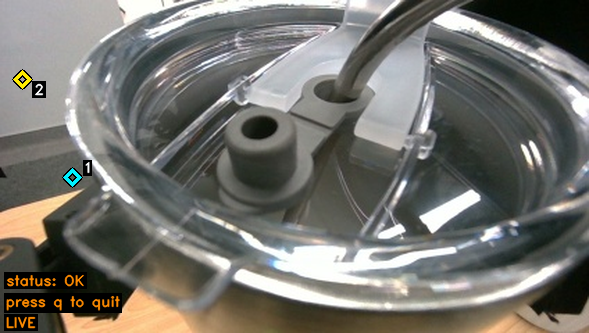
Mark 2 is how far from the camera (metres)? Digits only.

1.27

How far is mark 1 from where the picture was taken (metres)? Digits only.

1.33

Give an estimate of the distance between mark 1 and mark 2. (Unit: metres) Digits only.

0.45

